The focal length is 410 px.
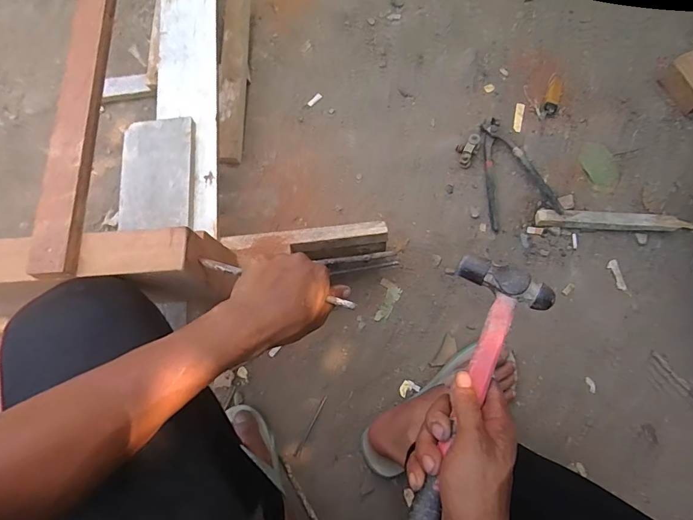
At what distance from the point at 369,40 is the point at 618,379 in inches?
29.63

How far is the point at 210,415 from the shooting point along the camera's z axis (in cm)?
43.0

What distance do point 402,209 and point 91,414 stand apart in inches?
21.64

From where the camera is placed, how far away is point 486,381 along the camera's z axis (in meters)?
0.353

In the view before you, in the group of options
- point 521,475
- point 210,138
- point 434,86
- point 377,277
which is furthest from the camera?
point 434,86

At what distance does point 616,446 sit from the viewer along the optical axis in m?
0.591

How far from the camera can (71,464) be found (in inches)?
11.05

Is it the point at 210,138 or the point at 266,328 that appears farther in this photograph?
the point at 210,138

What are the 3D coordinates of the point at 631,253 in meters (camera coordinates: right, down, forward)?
(0.481, -0.012, 0.652)

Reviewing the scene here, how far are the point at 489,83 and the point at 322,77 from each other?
32.0cm

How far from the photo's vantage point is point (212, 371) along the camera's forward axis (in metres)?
0.350

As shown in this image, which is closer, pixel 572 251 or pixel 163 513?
pixel 163 513

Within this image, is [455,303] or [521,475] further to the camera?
[455,303]

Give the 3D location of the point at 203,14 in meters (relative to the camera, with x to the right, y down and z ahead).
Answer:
(-0.227, -0.393, 0.681)

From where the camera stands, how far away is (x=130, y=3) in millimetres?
889

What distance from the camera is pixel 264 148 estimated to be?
78.1 centimetres

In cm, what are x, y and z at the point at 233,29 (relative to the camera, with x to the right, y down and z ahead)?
(-20.7, -42.9, 78.6)

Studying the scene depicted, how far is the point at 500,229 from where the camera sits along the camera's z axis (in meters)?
0.693

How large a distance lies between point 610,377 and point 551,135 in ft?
1.410

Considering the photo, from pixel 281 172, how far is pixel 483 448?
598mm

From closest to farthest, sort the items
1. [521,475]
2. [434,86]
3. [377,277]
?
1. [521,475]
2. [377,277]
3. [434,86]

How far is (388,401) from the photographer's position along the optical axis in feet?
2.107

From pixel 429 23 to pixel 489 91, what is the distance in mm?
190
